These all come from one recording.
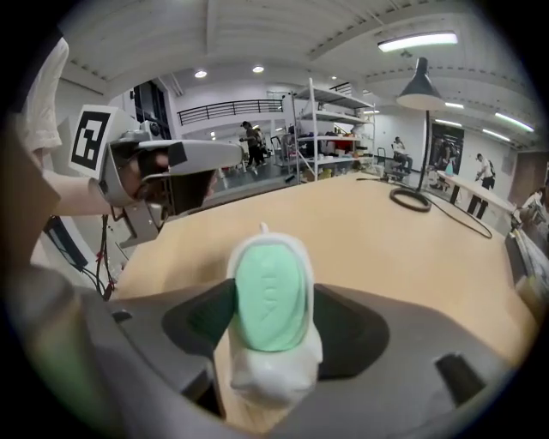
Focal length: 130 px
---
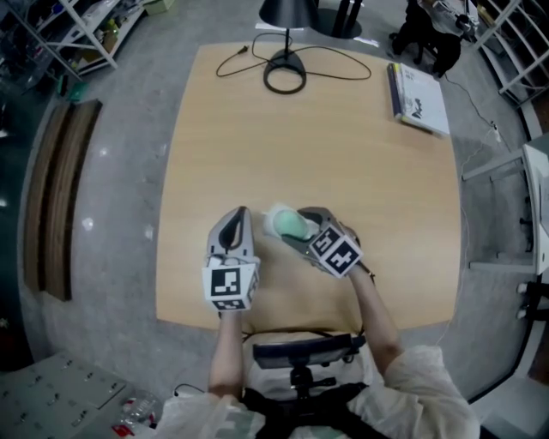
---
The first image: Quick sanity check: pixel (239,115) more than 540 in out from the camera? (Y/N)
N

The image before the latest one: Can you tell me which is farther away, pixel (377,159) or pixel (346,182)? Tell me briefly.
Farther: pixel (377,159)

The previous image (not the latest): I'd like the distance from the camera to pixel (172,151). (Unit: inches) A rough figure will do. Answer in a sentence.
Pixel (172,151) sits about 4 in away.

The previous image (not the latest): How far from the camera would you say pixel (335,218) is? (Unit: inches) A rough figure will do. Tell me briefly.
Approximately 12 in.

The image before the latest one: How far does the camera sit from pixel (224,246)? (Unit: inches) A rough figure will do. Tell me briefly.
10 in.

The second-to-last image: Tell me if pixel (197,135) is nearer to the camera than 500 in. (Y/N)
Y

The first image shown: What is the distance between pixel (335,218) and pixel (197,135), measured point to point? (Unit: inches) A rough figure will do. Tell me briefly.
~370 in

